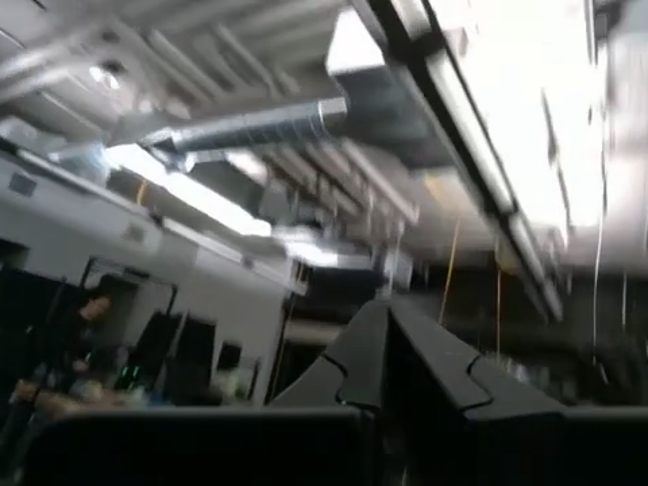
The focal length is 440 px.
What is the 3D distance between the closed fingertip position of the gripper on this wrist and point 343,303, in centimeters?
533.5

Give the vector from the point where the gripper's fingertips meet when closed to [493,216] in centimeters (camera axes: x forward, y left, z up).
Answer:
(223.2, -91.2, 16.4)

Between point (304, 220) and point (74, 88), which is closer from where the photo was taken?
point (74, 88)

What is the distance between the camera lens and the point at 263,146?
2755 millimetres

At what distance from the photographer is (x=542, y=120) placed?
2.382 meters

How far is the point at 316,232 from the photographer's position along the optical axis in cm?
458.4

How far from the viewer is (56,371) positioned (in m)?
3.512

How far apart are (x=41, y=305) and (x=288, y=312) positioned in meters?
2.539

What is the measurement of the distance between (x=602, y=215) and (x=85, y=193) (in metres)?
4.738

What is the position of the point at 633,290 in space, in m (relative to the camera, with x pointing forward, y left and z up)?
(4.059, -3.031, -0.469)

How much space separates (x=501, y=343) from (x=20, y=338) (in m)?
4.530

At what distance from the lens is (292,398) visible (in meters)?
0.061

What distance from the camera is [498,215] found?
231.5cm

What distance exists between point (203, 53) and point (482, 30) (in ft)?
5.212

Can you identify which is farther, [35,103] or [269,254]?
[269,254]

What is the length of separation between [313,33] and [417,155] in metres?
0.822

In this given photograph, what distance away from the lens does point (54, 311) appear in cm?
402.7

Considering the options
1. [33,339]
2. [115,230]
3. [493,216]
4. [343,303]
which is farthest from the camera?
[343,303]

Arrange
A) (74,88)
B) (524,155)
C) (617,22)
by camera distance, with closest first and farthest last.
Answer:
1. (617,22)
2. (524,155)
3. (74,88)

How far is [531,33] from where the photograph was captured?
1714 millimetres

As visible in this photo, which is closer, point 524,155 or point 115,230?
point 524,155

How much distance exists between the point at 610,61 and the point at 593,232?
195.7cm

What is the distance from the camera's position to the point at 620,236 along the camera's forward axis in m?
3.665

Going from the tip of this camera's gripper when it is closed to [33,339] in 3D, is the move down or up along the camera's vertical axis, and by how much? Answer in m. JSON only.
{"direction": "down", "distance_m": 0.819}

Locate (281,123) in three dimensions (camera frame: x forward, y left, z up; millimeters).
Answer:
(2495, 236, 674)

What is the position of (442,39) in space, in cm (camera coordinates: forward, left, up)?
(136.0, -37.4, 64.2)

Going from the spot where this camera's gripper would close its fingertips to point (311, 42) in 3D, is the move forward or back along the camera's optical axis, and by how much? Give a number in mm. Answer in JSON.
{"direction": "forward", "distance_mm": 2165}
